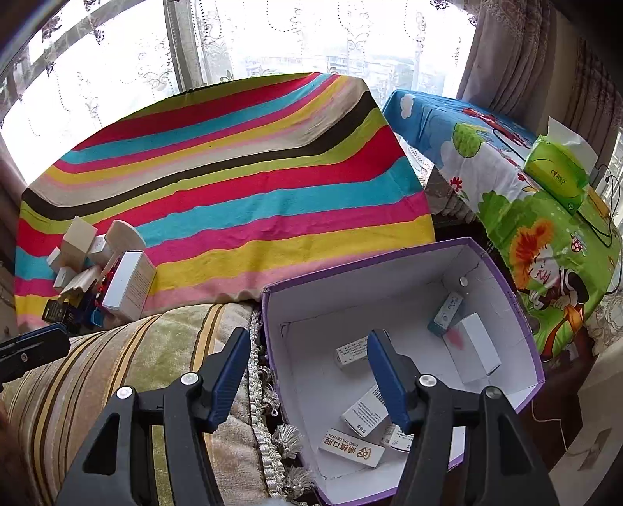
the spot at pixel x=272, y=272 z-depth:
26.0 cm
depth to the spot at pixel x=336, y=124:
39.8 cm
straight-line distance the spot at pixel x=336, y=124 to the spot at pixel x=145, y=414:
48.4 cm
the spot at pixel x=410, y=406 distance to camera:
6.5 cm
